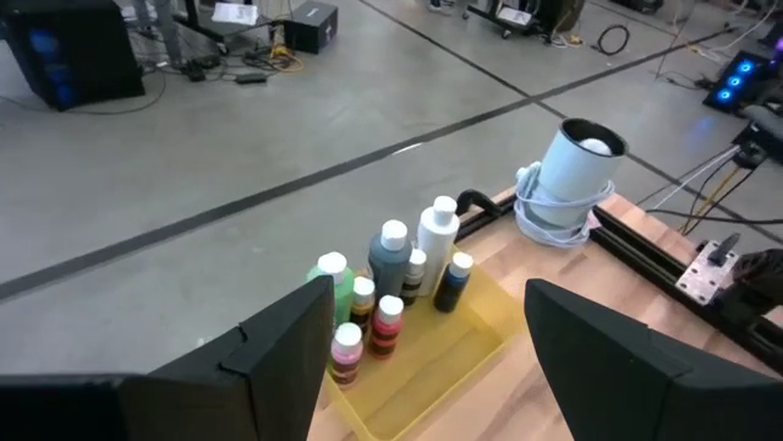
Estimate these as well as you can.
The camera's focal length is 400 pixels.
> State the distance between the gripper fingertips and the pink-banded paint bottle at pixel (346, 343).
approximately 0.314m
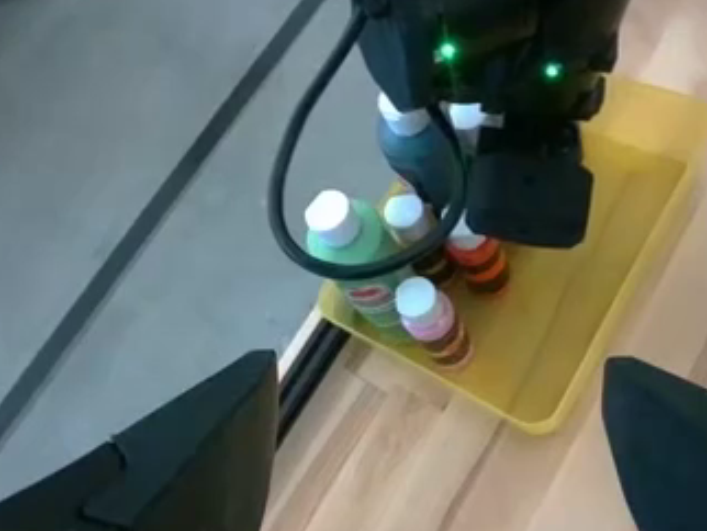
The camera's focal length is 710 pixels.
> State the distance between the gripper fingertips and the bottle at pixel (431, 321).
approximately 0.338m
